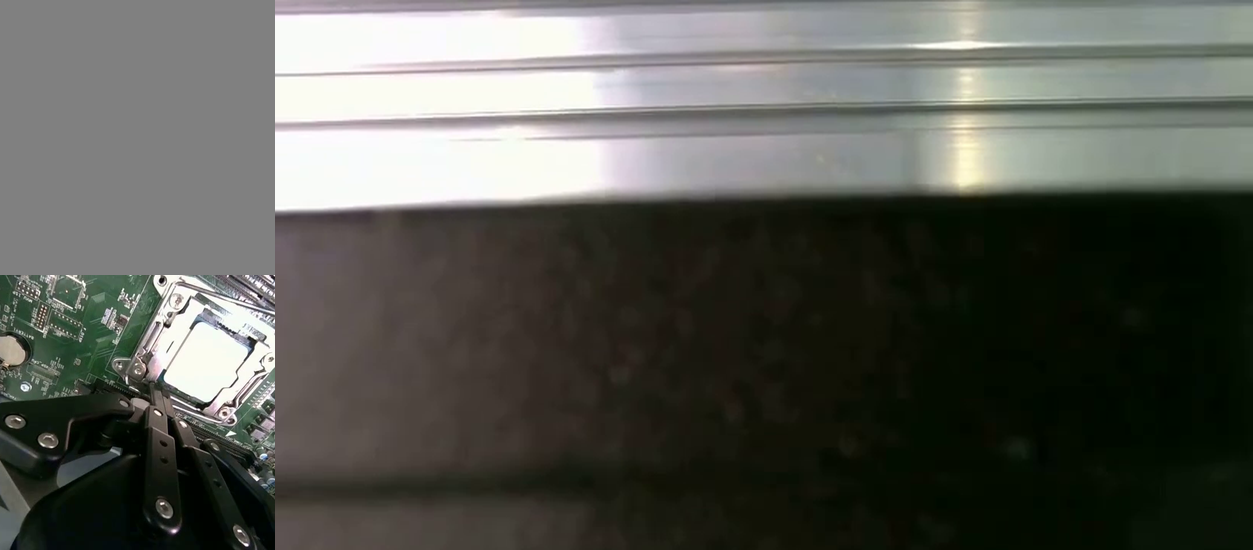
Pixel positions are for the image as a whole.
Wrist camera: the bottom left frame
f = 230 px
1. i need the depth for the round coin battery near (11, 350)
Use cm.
around 14 centimeters
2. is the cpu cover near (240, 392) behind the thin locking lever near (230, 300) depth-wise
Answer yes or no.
yes
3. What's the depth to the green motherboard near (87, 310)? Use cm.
around 13 centimeters
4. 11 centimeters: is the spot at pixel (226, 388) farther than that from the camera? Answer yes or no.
yes
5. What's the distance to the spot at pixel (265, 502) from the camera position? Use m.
around 0.09 meters
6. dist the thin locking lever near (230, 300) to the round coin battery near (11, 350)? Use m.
around 0.14 meters
